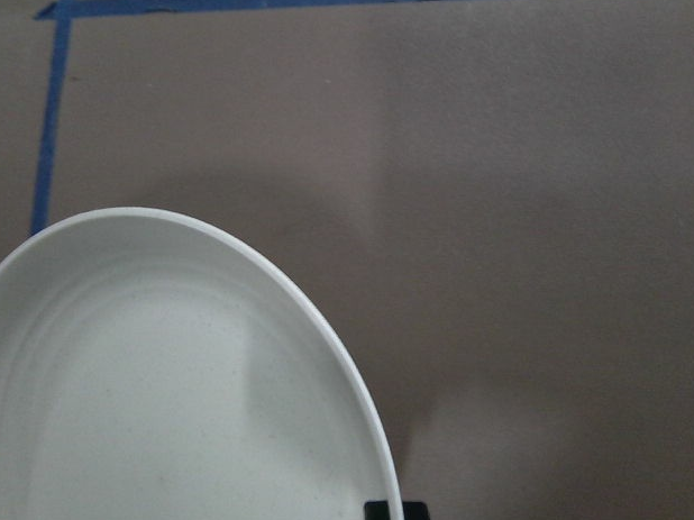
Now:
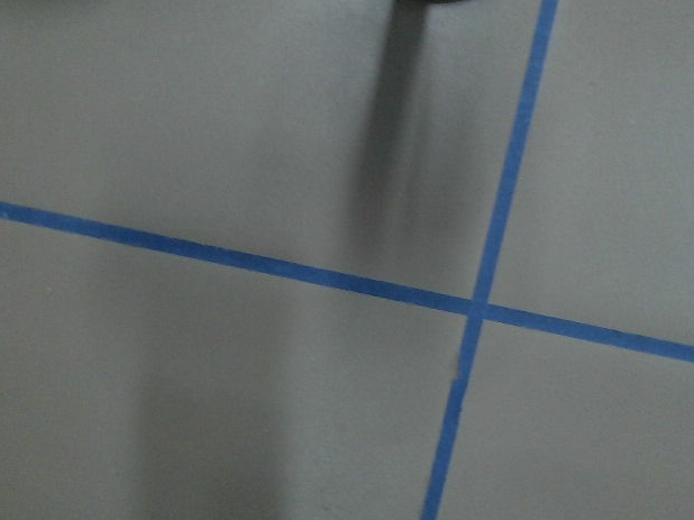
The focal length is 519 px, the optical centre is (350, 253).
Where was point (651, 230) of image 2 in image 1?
out of view
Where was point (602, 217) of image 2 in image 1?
out of view
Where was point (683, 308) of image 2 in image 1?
out of view
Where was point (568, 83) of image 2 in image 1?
out of view
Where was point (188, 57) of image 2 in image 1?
out of view
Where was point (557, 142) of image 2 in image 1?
out of view
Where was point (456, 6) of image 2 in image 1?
out of view
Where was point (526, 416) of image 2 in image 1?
out of view
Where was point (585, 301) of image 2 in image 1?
out of view
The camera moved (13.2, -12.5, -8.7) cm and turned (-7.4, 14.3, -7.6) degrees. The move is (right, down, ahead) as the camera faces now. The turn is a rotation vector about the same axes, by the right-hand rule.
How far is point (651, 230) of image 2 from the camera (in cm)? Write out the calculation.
Same point in image 1: out of view, so can't triangulate
Depth by eye ≈ 30.8 cm
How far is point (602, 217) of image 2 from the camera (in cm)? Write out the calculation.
Same point in image 1: out of view, so can't triangulate
Depth by eye ≈ 30.7 cm
